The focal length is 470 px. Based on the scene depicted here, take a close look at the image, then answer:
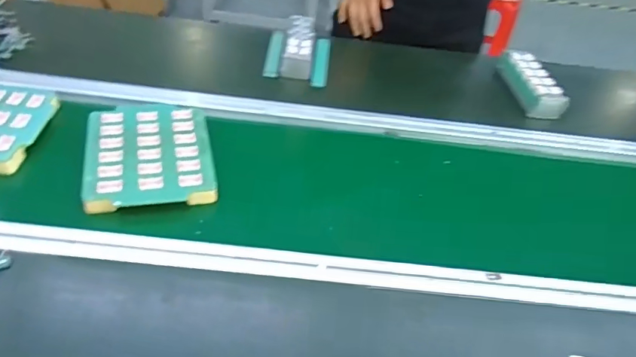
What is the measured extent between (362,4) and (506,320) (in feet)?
2.496

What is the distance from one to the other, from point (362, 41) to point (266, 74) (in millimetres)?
288

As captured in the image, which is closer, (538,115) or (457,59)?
(538,115)

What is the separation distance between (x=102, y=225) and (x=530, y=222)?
2.946ft

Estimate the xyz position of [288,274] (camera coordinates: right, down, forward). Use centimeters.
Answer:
(-3.9, 12.1, 58.3)

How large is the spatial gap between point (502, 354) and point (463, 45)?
0.828m

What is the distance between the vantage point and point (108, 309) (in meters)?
0.496

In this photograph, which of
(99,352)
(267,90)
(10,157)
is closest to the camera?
(99,352)

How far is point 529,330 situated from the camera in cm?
55.5

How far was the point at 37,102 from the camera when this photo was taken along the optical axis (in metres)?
0.733

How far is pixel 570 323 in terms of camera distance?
1.862ft

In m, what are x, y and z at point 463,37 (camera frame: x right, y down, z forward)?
(0.338, -0.331, 1.157)

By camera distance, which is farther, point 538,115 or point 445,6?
point 445,6

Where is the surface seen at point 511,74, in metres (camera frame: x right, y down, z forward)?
(0.390, -0.210, 1.009)

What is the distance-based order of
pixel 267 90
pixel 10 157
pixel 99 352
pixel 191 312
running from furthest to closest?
pixel 267 90 → pixel 10 157 → pixel 191 312 → pixel 99 352

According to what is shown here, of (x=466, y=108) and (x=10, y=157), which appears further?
(x=466, y=108)

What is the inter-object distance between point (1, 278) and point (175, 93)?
49.0 centimetres

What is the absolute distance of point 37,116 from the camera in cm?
70.3

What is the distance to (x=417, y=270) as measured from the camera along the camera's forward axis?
2.063 feet

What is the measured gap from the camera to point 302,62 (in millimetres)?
926

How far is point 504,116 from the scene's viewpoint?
1.113 meters

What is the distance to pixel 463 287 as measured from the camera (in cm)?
61.0

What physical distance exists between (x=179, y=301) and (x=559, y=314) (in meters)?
0.445
